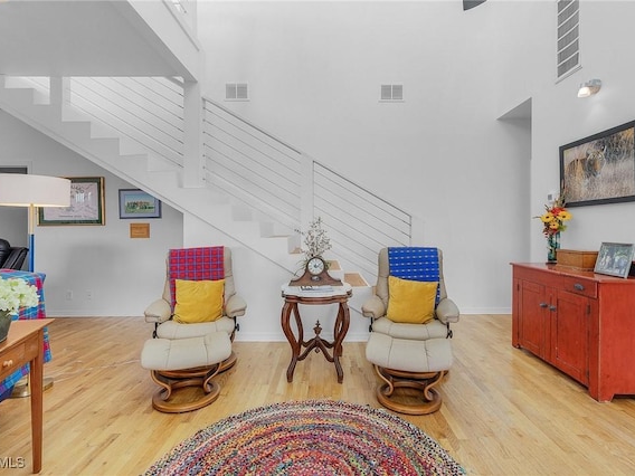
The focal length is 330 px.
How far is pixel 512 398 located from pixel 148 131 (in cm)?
489

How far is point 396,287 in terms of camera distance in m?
2.85

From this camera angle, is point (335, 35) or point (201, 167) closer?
point (201, 167)

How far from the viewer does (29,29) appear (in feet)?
8.45

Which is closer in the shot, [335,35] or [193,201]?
[193,201]

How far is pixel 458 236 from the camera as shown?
4531 mm

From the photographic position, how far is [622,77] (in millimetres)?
2754

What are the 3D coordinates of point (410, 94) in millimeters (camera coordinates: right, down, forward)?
(1241, -1924, 4454)

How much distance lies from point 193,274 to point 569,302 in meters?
3.12

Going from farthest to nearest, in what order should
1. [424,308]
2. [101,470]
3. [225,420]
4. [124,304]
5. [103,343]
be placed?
[124,304]
[103,343]
[424,308]
[225,420]
[101,470]

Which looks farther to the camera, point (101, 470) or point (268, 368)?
point (268, 368)

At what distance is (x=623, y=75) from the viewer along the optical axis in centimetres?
274

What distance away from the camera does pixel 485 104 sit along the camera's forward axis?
4.48 m

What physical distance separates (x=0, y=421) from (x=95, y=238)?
9.04ft

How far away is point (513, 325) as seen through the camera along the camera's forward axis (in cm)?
335

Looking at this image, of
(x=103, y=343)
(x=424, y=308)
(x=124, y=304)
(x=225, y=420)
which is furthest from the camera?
(x=124, y=304)

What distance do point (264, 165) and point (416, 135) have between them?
2084 mm

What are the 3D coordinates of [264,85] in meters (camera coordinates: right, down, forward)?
(-0.72, -2.05, 4.39)

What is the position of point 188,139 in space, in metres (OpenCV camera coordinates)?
(-1.40, -1.07, 3.50)

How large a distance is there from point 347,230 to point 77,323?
3.61 m

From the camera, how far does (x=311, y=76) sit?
174 inches

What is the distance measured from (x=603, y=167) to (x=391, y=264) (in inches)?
77.4

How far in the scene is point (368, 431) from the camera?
194 centimetres
